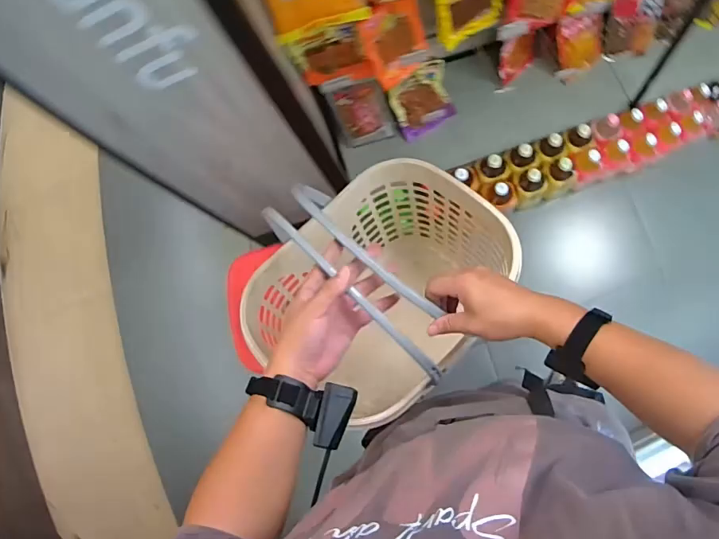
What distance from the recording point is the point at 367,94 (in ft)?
4.051

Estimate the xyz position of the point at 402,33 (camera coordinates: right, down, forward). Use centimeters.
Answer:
(9.7, -56.1, 106.8)

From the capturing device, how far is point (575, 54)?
1.290 metres

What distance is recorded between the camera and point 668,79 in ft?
3.909

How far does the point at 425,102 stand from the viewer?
132.0 cm

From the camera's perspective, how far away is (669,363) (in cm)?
37.1

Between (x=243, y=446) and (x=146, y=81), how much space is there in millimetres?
502

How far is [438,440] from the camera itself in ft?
1.305

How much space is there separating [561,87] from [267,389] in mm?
1217

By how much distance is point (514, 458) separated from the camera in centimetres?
33.9

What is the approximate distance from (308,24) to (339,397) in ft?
2.566

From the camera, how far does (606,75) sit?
1.298 metres

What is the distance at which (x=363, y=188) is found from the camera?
31.28 inches

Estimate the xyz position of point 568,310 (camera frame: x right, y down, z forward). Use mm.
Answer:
(200, 45, 444)

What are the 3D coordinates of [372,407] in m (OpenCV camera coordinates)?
(0.020, 0.263, 0.905)
